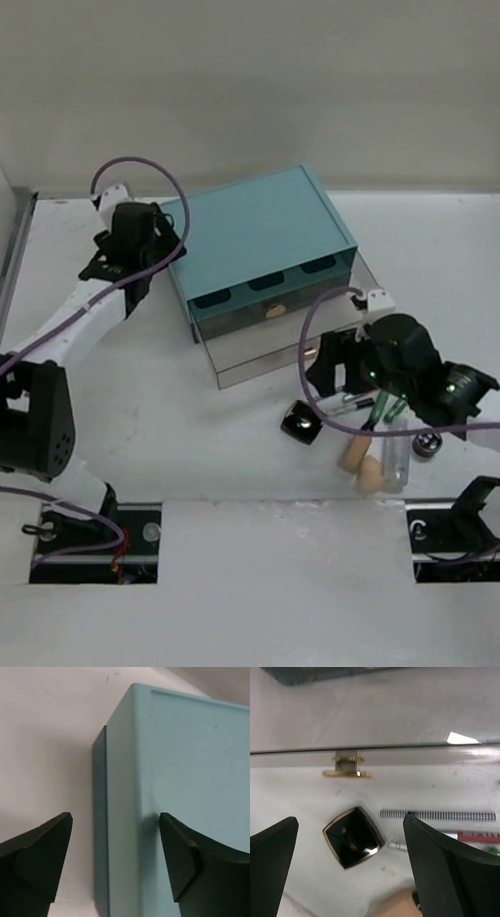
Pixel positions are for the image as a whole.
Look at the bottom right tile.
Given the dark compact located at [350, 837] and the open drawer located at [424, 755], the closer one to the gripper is the dark compact.
